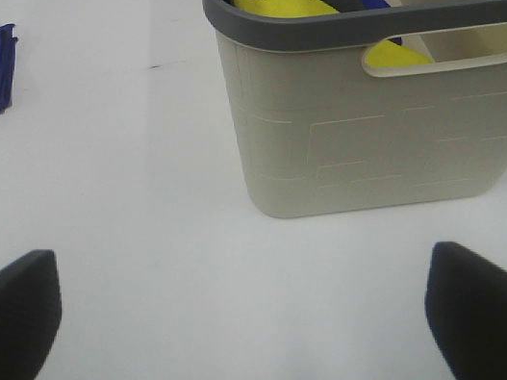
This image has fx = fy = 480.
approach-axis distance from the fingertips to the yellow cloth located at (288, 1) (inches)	17
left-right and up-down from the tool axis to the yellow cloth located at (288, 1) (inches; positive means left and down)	-2, -2
